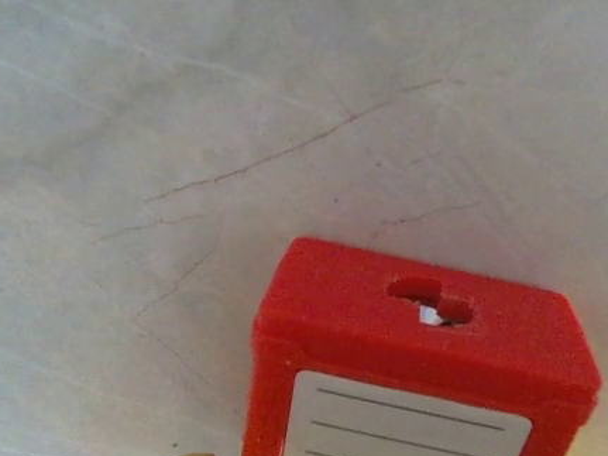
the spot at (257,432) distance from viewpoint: 70 millimetres
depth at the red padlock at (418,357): 61 millimetres
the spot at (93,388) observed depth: 96 millimetres
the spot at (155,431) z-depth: 98 millimetres
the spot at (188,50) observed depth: 70 millimetres
